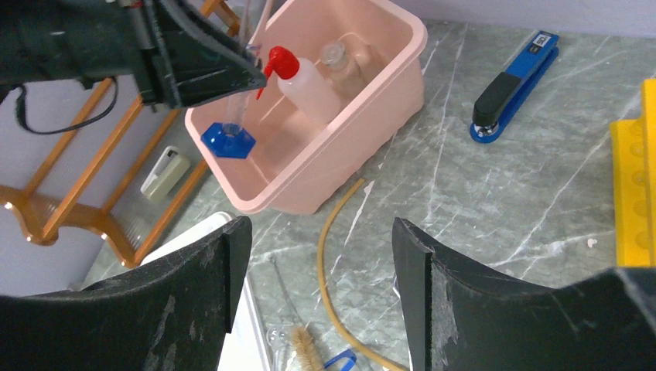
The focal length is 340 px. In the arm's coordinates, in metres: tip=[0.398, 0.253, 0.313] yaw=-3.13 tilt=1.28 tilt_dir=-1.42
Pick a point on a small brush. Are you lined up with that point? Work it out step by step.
Small brush: at (305, 348)
Spot straight below the gripper: (432, 283)
Offset right in the picture ≈ -0.165 m
Offset up in the picture ≈ -0.076 m
Picture right, in the arm's axes = (cos(yaw), sin(yaw)) = (cos(-3.13), sin(-3.13)) = (-1.000, -0.012)
Picture up, in the arm's axes = (-sin(yaw), cos(yaw)) = (0.012, -1.000)
Move = offset right · picture right + offset up · picture up = -0.165 · (-1.000, -0.012) + (-0.076) · (0.012, -1.000) = (0.164, 0.078) m
Goal = tip + move = (0.398, 0.253) + (0.164, 0.078) = (0.562, 0.331) m
Distance to move = √(0.164² + 0.078²) = 0.182 m
Lined up (within 0.02 m)? 0.182 ≥ 0.02, so no
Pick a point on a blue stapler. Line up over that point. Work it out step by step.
Blue stapler: at (514, 77)
Spot straight below the gripper: (432, 283)
Offset right in the picture ≈ 0.126 m
Offset up in the picture ≈ 0.221 m
Picture right, in the arm's axes = (cos(yaw), sin(yaw)) = (cos(-3.13), sin(-3.13)) = (-1.000, -0.012)
Picture up, in the arm's axes = (-sin(yaw), cos(yaw)) = (0.012, -1.000)
Move = offset right · picture right + offset up · picture up = 0.126 · (-1.000, -0.012) + 0.221 · (0.012, -1.000) = (-0.123, -0.223) m
Goal = tip + move = (0.398, 0.253) + (-0.123, -0.223) = (0.275, 0.030) m
Distance to move = √((-0.123)² + (-0.223)²) = 0.255 m
Lined up before the move (within 0.02 m)? 0.255 ≥ 0.02, so no
